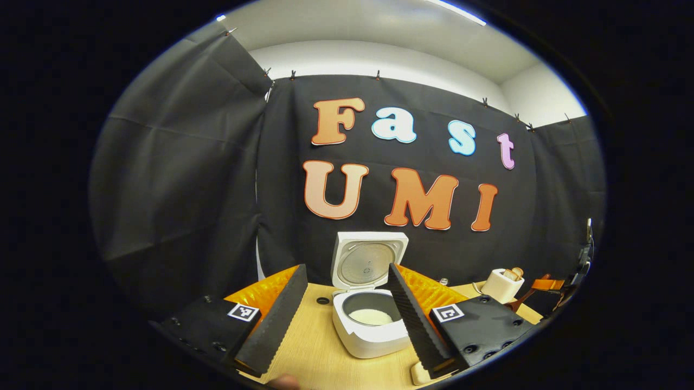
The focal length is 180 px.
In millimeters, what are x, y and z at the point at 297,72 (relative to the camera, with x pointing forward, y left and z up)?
(868, 337, 973)

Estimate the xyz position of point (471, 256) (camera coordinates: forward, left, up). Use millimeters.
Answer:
(760, -725, -395)

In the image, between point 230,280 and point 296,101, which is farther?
point 296,101

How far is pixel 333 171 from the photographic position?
85.0 cm

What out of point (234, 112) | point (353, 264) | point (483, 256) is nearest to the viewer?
point (353, 264)

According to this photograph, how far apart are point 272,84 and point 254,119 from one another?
369mm

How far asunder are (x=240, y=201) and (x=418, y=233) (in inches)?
36.47

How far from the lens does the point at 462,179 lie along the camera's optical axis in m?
0.77

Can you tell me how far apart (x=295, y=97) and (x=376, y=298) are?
1233 mm

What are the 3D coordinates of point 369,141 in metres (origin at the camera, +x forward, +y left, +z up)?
(0.827, -0.115, 0.319)

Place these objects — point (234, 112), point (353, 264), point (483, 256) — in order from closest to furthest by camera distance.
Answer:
1. point (353, 264)
2. point (234, 112)
3. point (483, 256)

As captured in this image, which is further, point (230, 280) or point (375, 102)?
point (375, 102)

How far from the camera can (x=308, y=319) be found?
1.553ft

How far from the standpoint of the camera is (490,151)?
2.441 feet

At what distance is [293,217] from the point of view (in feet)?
3.03

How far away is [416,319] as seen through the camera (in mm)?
67

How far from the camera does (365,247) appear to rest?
481mm

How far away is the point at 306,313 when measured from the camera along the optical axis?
19.91 inches

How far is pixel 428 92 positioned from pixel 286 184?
1.05 metres

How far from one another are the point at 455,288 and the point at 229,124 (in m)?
1.51

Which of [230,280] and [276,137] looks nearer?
[230,280]

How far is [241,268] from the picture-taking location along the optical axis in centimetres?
73.7

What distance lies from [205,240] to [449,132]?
1.34 metres
